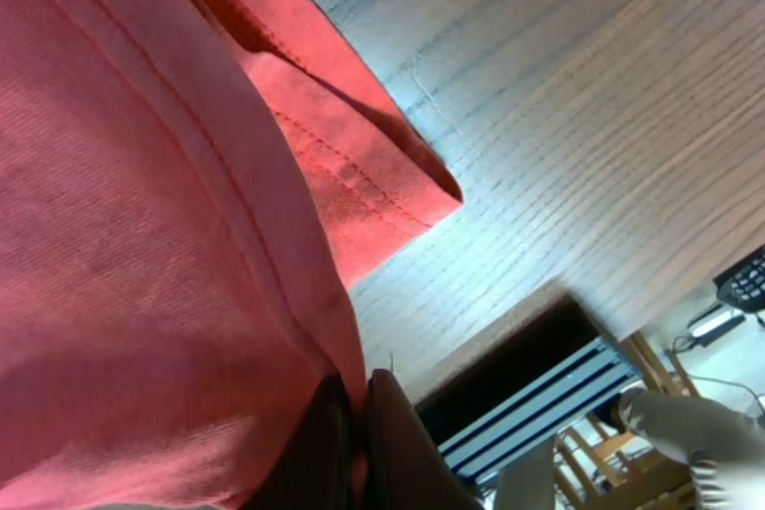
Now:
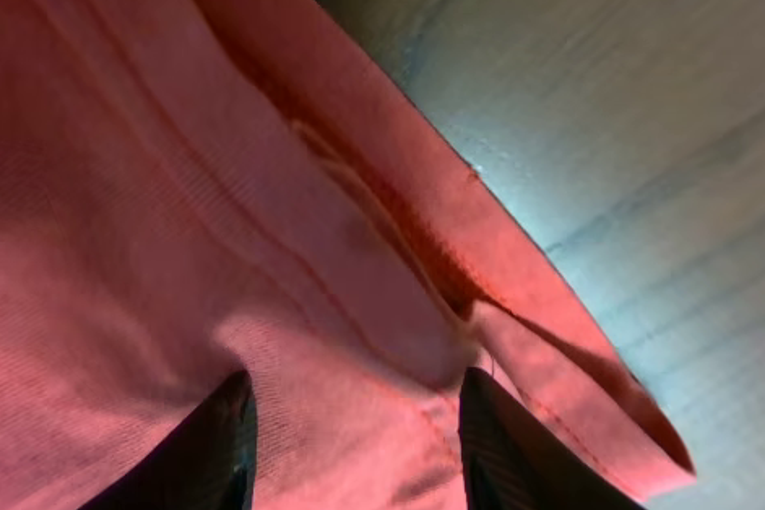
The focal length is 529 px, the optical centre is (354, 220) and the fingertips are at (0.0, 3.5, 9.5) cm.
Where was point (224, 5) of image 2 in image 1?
out of view
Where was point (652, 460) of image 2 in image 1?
[426, 189]
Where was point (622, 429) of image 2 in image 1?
[403, 165]
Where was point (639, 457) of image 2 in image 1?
[416, 187]
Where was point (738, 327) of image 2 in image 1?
[495, 89]
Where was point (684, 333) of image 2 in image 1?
[454, 95]
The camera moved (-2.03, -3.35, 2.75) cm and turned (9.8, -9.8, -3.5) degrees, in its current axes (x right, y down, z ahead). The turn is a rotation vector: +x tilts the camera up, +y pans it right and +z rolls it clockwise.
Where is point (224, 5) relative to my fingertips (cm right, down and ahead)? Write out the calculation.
Same point in image 1: out of view, so can't triangulate
Estimated depth ≈ 7.7 cm
Right of the camera = (x - centre x) * depth / focal length = (224 - 354) * 7.7 / 529 = -1.9 cm
Down from the camera = (y - centre y) * depth / focal length = (5 - 220) * 7.7 / 529 = -3.1 cm
Offset = (right, down, depth) - fingertips = (-1.9, -3.1, 7.7) - (0.0, 3.5, 9.5) = (-1.9, -6.6, -1.8) cm
Between the fingers? no
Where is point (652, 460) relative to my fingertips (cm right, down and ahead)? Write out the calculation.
Same point in image 1: (426, 189)
Lens distortion: small
Without the rotation = (426, 189) rotated by (-9.8, 9.8, 3.5) degrees = (521, 288)
Shift in y = 288 - 460 = -172 px
Pixels from centre = 288 - 220 = 68 px
Depth = (focal length * move down - pixels from centre * move ahead) / shift = (529 * (-3.35) - 68 * 2.75) / (-172) = (-1772.15 - 187) / (-172) = -1959.15 / (-172) = 11.4 cm
Right of the camera = (x - centre x) * depth / focal length = (652 - 354) * 11.4 / 529 = 6.4 cm
Down from the camera = (y - centre y) * depth / focal length = (460 - 220) * 11.4 / 529 = 5.2 cm
Offset = (right, down, depth) - fingertips = (6.4, 5.2, 11.4) - (0.0, 3.5, 9.5) = (6.4, 1.7, 1.9) cm
Between the fingers? no
